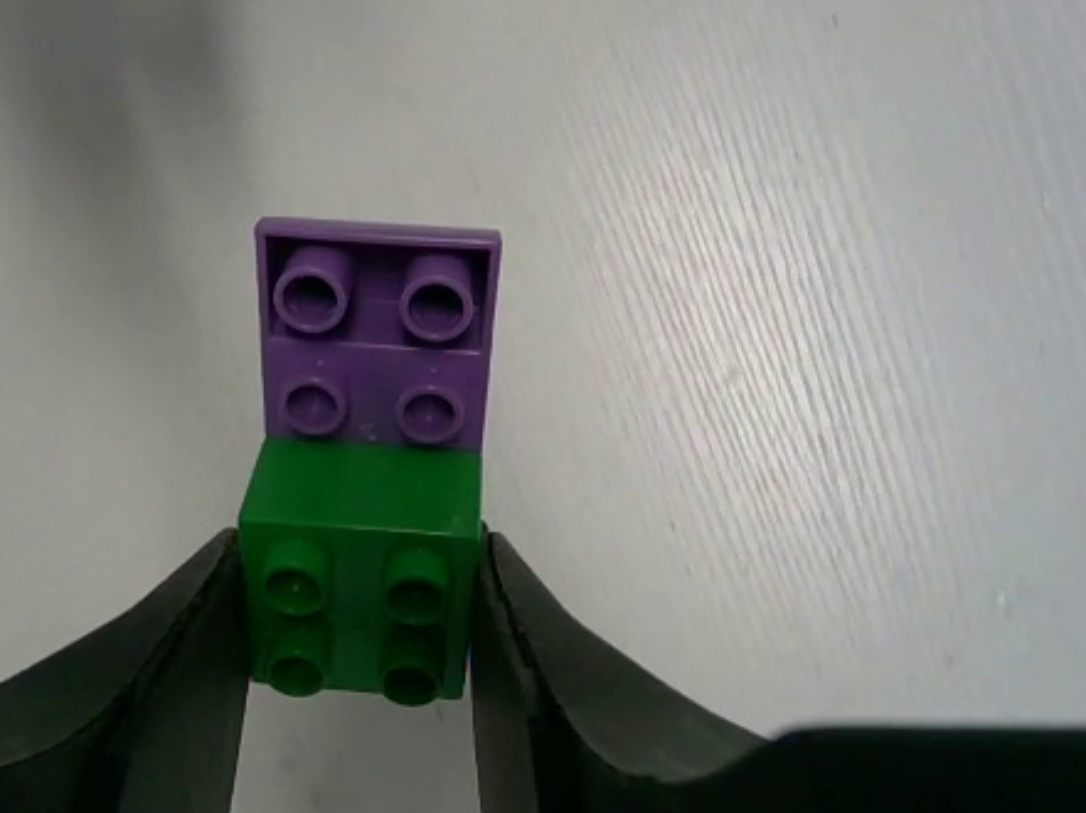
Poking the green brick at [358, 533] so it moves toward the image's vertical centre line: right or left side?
left

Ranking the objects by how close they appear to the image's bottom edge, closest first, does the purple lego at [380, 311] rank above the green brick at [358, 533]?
no

